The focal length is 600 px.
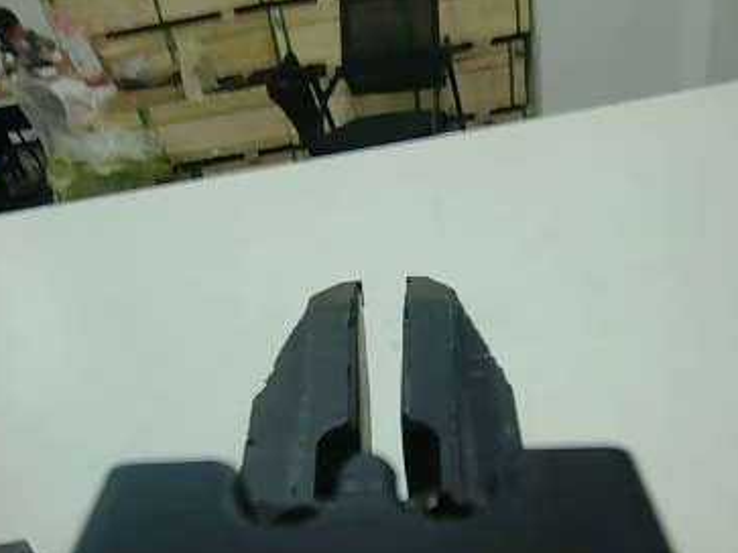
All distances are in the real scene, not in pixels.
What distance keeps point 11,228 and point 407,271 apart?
18.44 inches

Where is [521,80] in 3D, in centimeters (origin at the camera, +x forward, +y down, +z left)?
(267.8, -85.0, -66.4)

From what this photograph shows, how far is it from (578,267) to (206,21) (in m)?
2.815

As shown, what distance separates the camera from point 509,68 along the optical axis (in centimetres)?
266.2

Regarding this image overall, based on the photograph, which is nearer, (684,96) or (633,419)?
(633,419)

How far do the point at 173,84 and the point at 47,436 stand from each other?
114.27 inches

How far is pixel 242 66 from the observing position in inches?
111.31

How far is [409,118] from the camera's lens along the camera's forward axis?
7.711ft

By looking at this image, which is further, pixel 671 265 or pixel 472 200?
pixel 472 200

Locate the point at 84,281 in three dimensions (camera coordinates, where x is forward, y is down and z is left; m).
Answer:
(0.452, 0.004, 0.210)

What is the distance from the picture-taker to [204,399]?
11.10 inches

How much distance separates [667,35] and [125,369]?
105.88 inches

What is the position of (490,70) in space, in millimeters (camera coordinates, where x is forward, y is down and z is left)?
(2673, -890, -530)

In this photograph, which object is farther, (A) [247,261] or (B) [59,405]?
(A) [247,261]

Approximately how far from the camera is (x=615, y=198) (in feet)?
1.350

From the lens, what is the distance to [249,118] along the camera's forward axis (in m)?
2.688

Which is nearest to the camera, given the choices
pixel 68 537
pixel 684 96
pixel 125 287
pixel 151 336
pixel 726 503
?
pixel 726 503

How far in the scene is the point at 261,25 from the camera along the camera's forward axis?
2753 millimetres

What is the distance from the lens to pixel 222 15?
108.78 inches

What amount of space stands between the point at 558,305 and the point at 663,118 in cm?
35.3

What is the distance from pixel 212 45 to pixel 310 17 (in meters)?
0.467

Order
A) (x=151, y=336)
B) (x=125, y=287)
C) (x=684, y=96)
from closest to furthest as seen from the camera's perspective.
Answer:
(x=151, y=336)
(x=125, y=287)
(x=684, y=96)

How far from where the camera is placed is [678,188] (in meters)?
0.407
